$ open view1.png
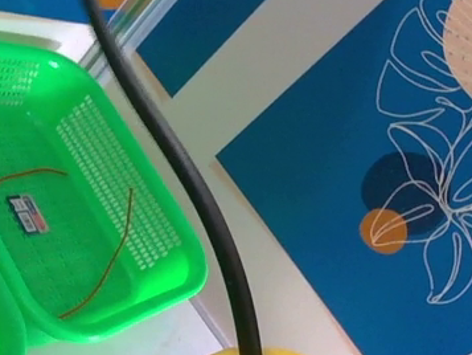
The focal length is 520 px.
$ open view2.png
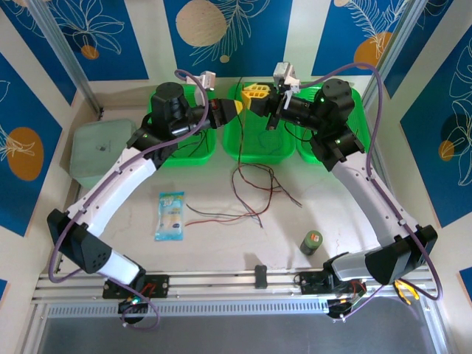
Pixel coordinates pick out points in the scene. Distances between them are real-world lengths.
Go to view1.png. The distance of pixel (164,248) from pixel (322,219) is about 217 mm.
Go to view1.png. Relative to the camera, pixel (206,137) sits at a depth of 772 mm.
